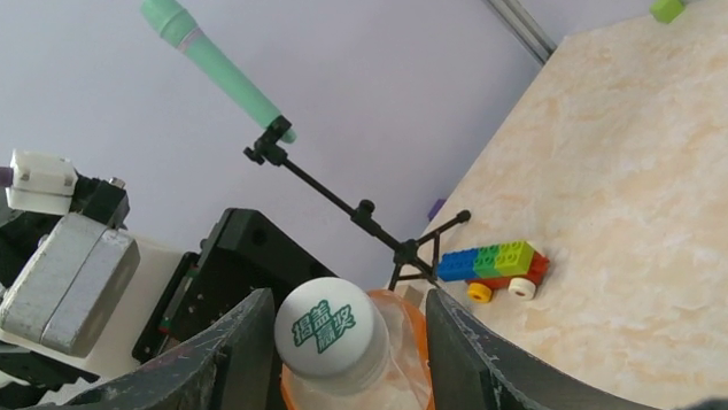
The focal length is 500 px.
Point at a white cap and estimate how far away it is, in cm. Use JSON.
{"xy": [332, 329], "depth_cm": 13.2}
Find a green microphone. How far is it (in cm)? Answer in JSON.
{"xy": [172, 23], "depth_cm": 57.3}
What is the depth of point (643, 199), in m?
0.499
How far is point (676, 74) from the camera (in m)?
0.572
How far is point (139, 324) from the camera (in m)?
0.200
